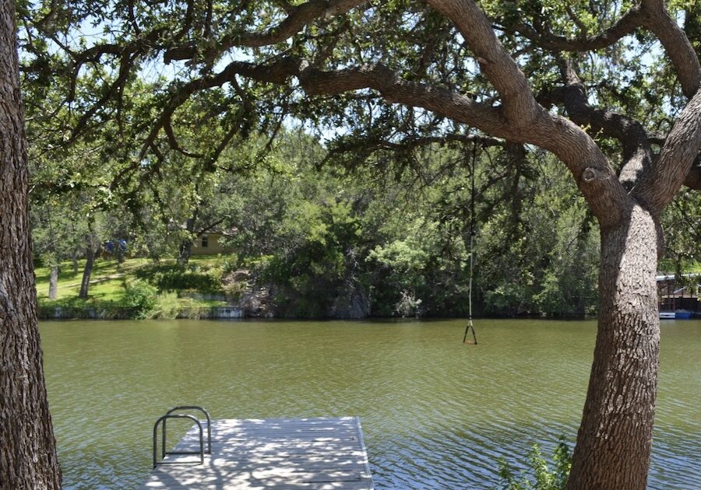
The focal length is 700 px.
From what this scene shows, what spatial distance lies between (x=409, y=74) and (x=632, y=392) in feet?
13.8

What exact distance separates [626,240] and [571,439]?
23.0 feet

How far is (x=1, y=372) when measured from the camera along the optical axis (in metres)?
2.62

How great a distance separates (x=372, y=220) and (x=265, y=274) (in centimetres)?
572

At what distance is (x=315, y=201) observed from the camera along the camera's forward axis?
1328 inches

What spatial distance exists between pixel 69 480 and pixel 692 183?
810 centimetres

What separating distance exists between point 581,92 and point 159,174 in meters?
4.89

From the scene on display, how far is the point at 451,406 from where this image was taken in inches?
534

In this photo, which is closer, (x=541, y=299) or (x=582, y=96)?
(x=582, y=96)

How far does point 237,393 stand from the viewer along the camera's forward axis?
14.5 metres

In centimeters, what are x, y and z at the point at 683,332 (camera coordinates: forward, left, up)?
(2745, -1304, -343)

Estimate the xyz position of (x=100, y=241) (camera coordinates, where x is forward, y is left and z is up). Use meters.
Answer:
(33.12, 11.84, 0.17)

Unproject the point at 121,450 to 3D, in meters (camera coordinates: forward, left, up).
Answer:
(10.43, 3.41, -3.07)

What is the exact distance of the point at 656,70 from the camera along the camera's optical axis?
9.27 meters

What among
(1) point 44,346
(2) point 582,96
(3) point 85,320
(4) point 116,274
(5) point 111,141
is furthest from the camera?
(4) point 116,274

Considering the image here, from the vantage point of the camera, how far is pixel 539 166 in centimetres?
1008

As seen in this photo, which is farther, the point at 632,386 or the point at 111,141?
the point at 111,141

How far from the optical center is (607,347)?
4566 millimetres

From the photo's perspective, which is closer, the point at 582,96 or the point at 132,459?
the point at 582,96

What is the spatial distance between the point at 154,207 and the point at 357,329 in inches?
713

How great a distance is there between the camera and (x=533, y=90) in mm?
8094

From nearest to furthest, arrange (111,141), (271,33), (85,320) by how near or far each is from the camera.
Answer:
(271,33) < (111,141) < (85,320)

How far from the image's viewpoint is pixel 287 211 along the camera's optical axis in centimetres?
3291
